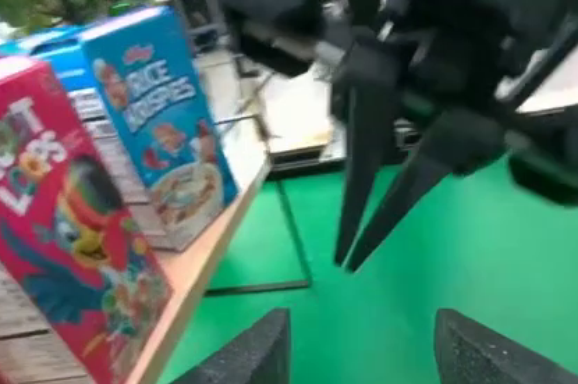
Move the end effector until it points at the pink-red box located at x=27, y=233 — how far in each direction, sideways and vertical? Reply in plain English.
Answer:
Relative to where the gripper currently aims, the pink-red box located at x=27, y=233 lies 11.1 cm left and 0.8 cm up.
How far ahead along the tool axis is the pink-red box located at x=27, y=233 from the TCP? Reply in plain English.
Answer:
The axial distance from the jaws to the pink-red box located at x=27, y=233 is 4.9 cm.
